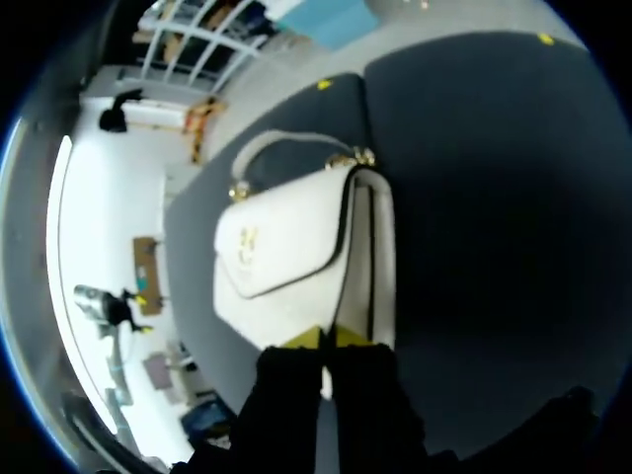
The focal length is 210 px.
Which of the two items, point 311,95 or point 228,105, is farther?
point 228,105

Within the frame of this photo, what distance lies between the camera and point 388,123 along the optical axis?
0.146 metres

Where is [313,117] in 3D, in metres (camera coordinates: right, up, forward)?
(-0.013, 0.139, 0.198)

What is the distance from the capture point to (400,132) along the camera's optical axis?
14.1 cm

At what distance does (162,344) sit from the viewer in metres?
1.917

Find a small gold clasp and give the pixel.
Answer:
[245, 238]

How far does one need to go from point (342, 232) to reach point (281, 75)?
6.713 feet

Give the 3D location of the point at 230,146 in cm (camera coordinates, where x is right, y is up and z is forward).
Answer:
(-17.4, 18.1, 32.8)

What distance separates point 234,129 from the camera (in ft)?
6.237

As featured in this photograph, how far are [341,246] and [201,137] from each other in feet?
11.814

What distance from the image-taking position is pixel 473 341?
0.356 feet

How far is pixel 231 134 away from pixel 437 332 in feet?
8.174

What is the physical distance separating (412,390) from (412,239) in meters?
0.126

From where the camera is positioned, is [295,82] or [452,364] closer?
[452,364]

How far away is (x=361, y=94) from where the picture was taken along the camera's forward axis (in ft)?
0.527

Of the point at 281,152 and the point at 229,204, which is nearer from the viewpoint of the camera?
the point at 281,152

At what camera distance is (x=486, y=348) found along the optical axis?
0.101m

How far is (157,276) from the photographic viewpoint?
174.9 cm
